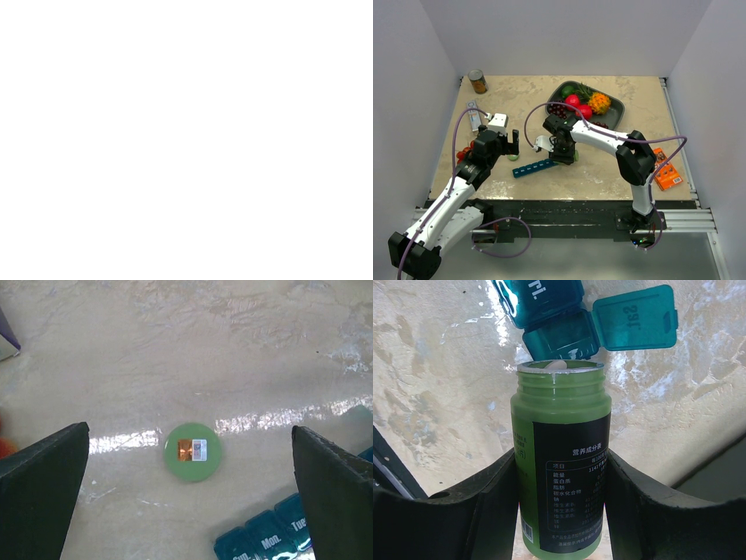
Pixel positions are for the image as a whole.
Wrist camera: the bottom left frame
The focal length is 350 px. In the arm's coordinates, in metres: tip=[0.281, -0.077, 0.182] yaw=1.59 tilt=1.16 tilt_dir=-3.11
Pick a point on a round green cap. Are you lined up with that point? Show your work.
Round green cap: pixel (194, 450)
Spot straight below the gripper: (201, 461)
Gap right in the picture ≈ -0.006 m
Gap up in the picture ≈ 0.009 m
Picture right, in the arm's axes = (cos(yaw), sin(yaw)) = (cos(1.59), sin(1.59)) = (-0.019, 1.000)
Picture up, in the arm's axes = (-sin(yaw), cos(yaw)) = (-1.000, -0.019)
Move = gap right · picture right + gap up · picture up = -0.006 · (-0.019, 1.000) + 0.009 · (-1.000, -0.019) = (-0.009, -0.006) m
New position = tip + move = (0.281, -0.077) + (-0.009, -0.006) = (0.272, -0.083) m
Length of the move = √((-0.009)² + (-0.006)²) = 0.011 m
Lined up (within 0.02 m)? 0.011 < 0.02, so yes
